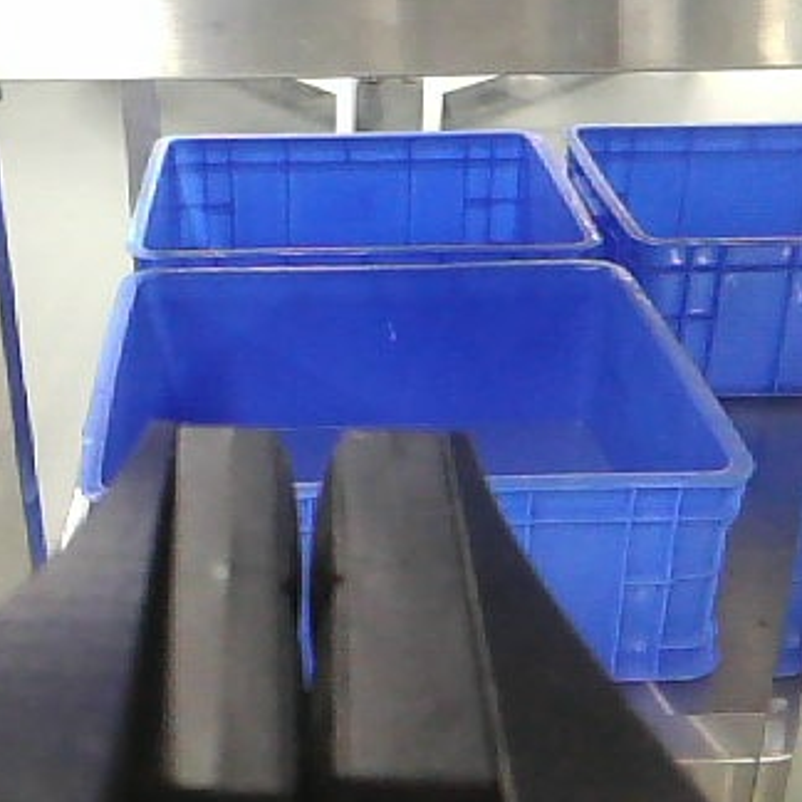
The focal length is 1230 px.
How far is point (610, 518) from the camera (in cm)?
76.9
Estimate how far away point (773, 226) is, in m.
1.353
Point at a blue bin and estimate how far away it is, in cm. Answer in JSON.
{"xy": [441, 196], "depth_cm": 134.3}
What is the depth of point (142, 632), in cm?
8.1
